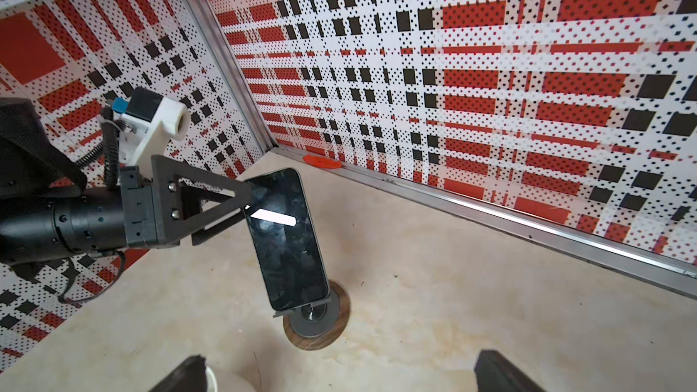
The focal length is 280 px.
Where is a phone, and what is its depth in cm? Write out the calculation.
Position in the image: (276, 213)
Edges: (266, 174), (301, 304)
Size in pixels = √((301 − 266)² + (304 − 174)²) = 135 px
Actual size ≈ 14.4 cm
Distance from the camera = focal length × actual size ÷ size in pixels = 280 × 14.4 ÷ 135 = 29.9 cm
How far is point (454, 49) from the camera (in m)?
0.35
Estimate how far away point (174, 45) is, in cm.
56.4
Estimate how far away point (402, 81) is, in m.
0.42
